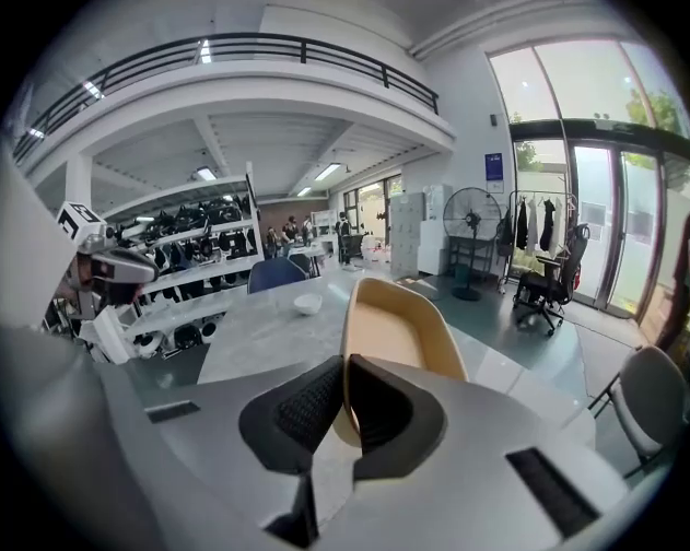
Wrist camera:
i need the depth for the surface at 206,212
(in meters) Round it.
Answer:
1.21
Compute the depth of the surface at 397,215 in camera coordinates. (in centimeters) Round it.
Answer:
337
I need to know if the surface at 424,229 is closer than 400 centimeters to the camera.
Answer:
yes
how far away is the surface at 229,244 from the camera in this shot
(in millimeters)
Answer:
1840
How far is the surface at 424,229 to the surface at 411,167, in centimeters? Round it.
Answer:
155
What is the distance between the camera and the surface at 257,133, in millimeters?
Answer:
1889
